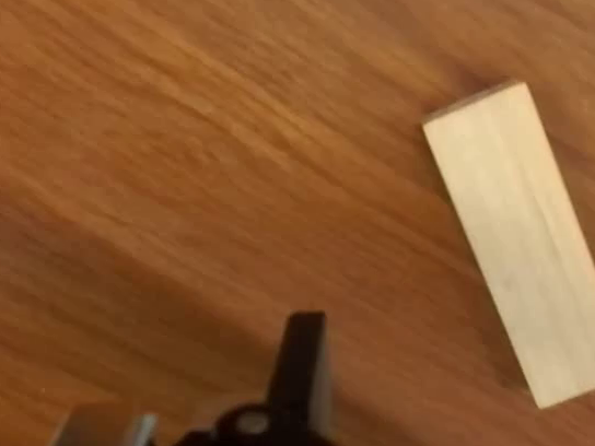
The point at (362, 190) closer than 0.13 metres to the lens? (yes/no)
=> No.
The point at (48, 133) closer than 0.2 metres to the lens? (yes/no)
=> No.
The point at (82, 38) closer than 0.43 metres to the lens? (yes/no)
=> Yes.
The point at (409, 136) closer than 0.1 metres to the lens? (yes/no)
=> No.
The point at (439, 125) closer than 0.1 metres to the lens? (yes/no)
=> No.
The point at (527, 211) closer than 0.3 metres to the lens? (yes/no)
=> Yes.
